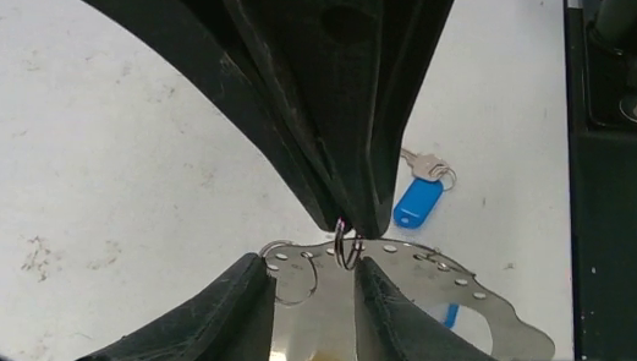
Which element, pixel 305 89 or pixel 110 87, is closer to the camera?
pixel 305 89

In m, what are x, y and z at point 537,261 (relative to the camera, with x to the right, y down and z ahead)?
(0.139, 0.051, 0.331)

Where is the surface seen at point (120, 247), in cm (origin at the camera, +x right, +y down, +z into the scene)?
(-13.6, 4.6, 36.3)

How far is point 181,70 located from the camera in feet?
0.338

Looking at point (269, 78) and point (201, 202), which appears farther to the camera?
point (201, 202)

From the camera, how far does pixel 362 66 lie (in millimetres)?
90

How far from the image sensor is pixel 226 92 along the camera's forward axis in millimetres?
105

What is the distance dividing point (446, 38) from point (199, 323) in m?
0.419

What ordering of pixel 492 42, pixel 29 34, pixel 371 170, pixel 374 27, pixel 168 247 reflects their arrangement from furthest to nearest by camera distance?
pixel 29 34 > pixel 492 42 > pixel 168 247 > pixel 371 170 > pixel 374 27

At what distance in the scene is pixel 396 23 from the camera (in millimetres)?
111

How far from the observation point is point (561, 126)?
39.5 cm

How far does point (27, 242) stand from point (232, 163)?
15.5 centimetres

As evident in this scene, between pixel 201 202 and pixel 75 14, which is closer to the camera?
pixel 201 202

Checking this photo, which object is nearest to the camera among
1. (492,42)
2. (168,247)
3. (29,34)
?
(168,247)

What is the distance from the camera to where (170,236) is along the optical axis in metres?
0.365

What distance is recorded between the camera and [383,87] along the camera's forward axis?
4.46 inches

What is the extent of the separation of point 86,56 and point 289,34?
46.0cm

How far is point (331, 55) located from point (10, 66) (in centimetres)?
49.8

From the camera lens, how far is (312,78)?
95 mm

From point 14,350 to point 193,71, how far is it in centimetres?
30.6

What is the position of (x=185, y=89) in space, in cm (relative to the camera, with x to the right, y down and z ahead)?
(-11.2, -7.6, 45.0)

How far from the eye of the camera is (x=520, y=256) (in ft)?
1.098
